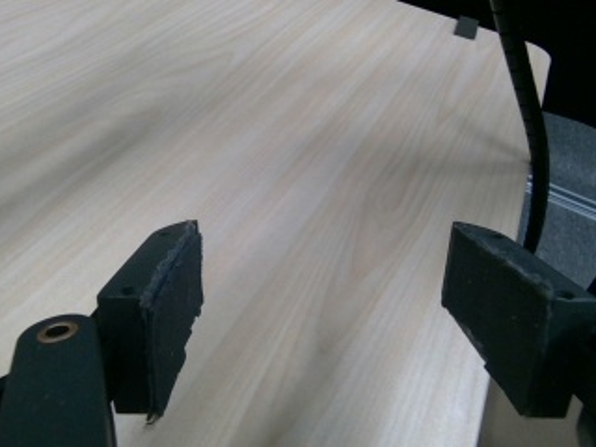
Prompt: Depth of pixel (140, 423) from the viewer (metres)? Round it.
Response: It's roughly 0.15 metres from the lens.

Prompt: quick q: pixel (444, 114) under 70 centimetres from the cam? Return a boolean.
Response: True

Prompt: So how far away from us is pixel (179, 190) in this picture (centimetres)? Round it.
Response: Looks like 22 centimetres.

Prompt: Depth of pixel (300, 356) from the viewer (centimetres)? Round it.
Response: Looks like 17 centimetres.

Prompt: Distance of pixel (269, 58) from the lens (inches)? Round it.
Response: 13 inches.

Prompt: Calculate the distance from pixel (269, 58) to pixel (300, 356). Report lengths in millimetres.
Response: Best guess: 244 millimetres.

